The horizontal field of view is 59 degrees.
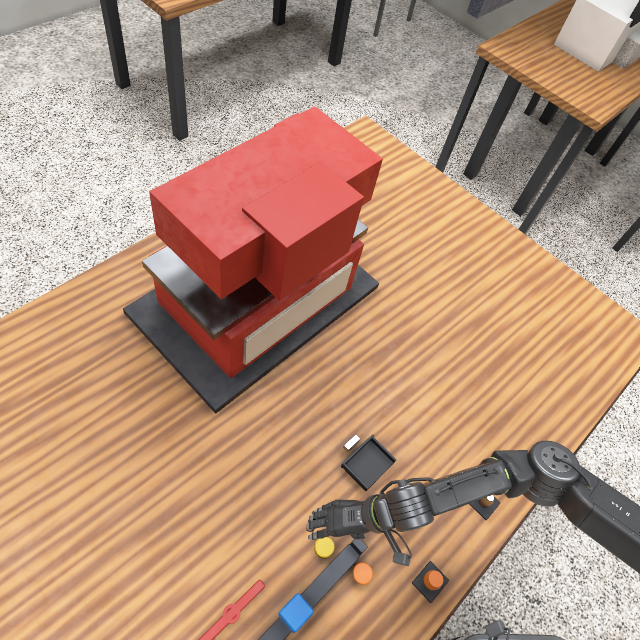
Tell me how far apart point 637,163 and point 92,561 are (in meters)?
3.59

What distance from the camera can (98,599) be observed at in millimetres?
1129

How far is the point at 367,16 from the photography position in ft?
12.79

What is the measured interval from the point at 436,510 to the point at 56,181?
250.9 centimetres

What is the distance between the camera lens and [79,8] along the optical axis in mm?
3467

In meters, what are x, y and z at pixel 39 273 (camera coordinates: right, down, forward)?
(-1.211, -0.201, 2.430)

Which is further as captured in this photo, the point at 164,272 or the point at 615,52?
the point at 615,52

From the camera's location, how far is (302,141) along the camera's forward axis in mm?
1244

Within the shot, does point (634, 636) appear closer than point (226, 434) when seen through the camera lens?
No

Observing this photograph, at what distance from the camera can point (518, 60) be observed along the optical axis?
2.45m

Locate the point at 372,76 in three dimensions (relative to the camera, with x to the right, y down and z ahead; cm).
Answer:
(32.9, -152.5, 352.8)

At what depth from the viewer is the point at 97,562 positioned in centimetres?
116.5

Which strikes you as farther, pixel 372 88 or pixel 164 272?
pixel 372 88

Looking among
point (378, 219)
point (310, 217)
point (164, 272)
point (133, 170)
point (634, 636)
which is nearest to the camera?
point (310, 217)

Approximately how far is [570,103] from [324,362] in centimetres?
165.9

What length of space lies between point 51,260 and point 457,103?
8.266 feet

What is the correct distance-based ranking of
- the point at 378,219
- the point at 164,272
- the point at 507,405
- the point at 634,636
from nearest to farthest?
1. the point at 164,272
2. the point at 507,405
3. the point at 378,219
4. the point at 634,636

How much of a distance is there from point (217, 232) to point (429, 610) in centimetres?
90.4

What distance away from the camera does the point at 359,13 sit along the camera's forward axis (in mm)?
3904

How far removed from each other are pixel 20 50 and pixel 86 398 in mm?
2781

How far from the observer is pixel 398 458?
54.10 inches

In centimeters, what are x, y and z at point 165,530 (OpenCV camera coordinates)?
(-33.3, 45.4, 121.5)

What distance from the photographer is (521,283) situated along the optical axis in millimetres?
1732
